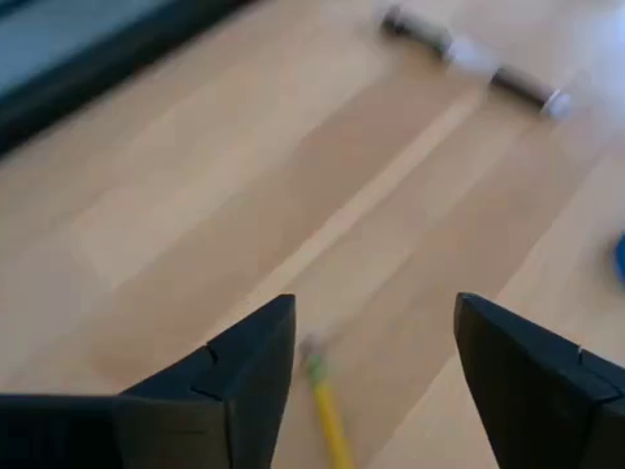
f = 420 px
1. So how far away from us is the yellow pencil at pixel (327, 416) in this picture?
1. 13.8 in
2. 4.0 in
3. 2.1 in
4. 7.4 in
4
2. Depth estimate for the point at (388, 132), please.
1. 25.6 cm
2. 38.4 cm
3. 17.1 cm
1
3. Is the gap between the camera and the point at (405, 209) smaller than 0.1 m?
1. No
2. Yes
1
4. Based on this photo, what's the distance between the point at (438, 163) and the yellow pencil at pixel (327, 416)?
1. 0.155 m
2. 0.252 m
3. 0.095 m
1
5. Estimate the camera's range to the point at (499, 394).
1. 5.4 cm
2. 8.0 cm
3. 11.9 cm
2
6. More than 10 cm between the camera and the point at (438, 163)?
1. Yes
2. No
1
